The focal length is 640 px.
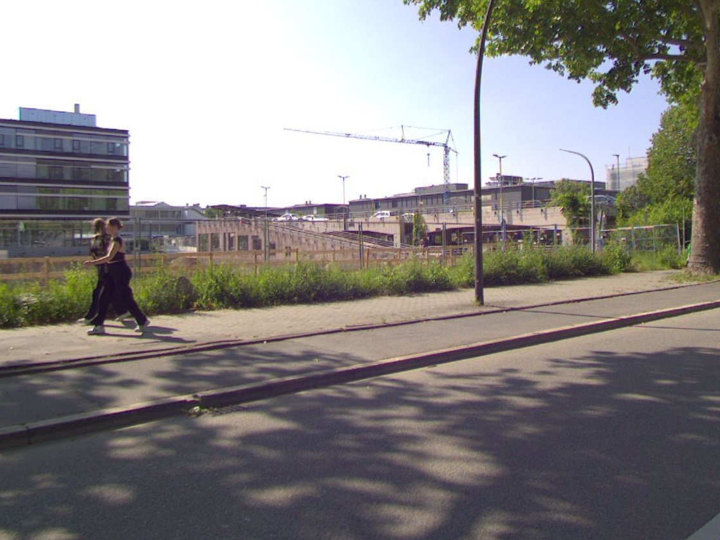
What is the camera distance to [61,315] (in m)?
10.8

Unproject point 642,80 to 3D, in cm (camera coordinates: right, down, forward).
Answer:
(998, -646, 2266)

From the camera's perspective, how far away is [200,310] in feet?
40.8

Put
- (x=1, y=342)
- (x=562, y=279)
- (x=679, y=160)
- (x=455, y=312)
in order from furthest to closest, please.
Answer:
(x=679, y=160) → (x=562, y=279) → (x=455, y=312) → (x=1, y=342)

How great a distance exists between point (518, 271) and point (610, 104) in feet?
47.8

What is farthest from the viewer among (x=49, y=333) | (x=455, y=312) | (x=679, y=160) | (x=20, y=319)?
(x=679, y=160)

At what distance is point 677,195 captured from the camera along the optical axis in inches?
2230

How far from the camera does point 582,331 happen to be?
1083 centimetres

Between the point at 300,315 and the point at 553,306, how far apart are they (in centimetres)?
535

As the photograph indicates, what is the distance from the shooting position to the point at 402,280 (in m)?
16.4

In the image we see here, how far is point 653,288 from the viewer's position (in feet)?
56.9

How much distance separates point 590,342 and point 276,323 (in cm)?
491

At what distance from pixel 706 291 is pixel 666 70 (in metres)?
16.1

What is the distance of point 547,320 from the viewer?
11374 millimetres

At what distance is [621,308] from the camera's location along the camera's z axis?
13.2 meters

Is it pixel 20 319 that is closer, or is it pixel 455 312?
pixel 20 319

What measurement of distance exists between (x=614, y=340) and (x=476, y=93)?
228 inches

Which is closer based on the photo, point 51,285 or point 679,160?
point 51,285

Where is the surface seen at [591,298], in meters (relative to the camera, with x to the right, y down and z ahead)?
(5.36, 0.62, 15.13)

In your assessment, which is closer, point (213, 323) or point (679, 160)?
point (213, 323)

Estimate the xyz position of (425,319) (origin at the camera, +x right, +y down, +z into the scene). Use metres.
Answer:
(1.14, 0.82, 11.27)

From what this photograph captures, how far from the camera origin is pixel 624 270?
24.2 m

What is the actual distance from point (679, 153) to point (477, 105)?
148ft
